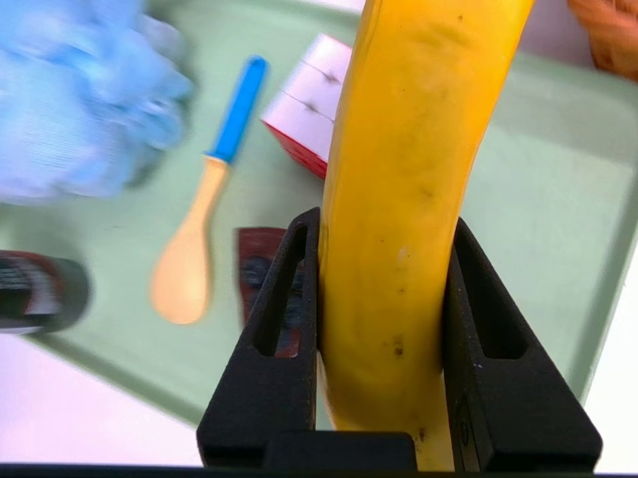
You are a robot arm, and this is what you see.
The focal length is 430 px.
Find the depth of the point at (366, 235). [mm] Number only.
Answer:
93
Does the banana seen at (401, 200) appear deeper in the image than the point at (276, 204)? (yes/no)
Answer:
no
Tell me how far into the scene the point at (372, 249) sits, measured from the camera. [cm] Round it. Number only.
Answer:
9
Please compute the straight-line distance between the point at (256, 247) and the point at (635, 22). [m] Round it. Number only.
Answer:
0.19
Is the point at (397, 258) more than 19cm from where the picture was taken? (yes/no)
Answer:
no
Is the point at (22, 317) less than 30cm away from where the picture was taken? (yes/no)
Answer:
yes
